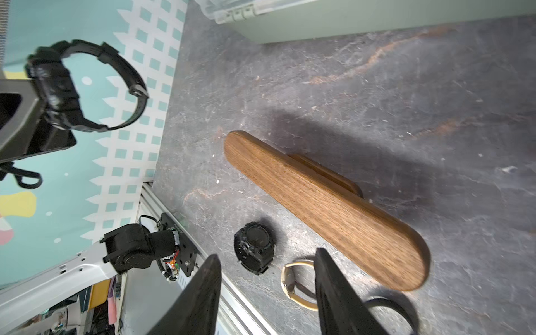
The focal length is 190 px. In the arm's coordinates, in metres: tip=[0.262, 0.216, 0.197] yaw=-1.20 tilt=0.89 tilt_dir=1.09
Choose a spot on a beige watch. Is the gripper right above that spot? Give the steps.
Beige watch: pixel (287, 276)
Spot straight below the gripper: (264, 269)
Offset right in the picture ≈ -0.095 m (measured in the arm's xy plane; from this camera angle, the point appears right of the landing spot)
Offset up in the picture ≈ -0.076 m
Picture right, in the arm's axes = (cos(yaw), sin(yaw)) = (cos(-1.20), sin(-1.20)) = (0.362, -0.932)
Picture up, in the arm's axes = (-sin(yaw), cos(yaw)) = (0.932, 0.362)
Move = offset right × picture right + offset up × picture up = -0.095 × (0.362, -0.932) + (-0.076) × (0.932, 0.362) = (-0.105, 0.061) m
New position = tip + move = (0.262, 0.216) + (-0.105, 0.061) = (0.157, 0.277) m
Distance to move = √((-0.105)² + 0.061²) = 0.121 m
Lined up (within 0.02 m)? 0.121 ≥ 0.02, so no
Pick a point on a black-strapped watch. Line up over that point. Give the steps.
Black-strapped watch: pixel (47, 71)
Spot straight below the gripper: (264, 269)
Offset right in the picture ≈ -0.169 m
Offset up in the picture ≈ 0.127 m
Picture right, in the arm's axes = (cos(yaw), sin(yaw)) = (cos(-1.20), sin(-1.20)) = (0.362, -0.932)
Picture up, in the arm's axes = (-sin(yaw), cos(yaw)) = (0.932, 0.362)
Move = offset right × picture right + offset up × picture up = -0.169 × (0.362, -0.932) + 0.127 × (0.932, 0.362) = (0.057, 0.203) m
New position = tip + move = (0.262, 0.216) + (0.057, 0.203) = (0.319, 0.419) m
Distance to move = √(0.057² + 0.203²) = 0.211 m
Lined up already (within 0.02 m)? 0.211 ≥ 0.02, so no
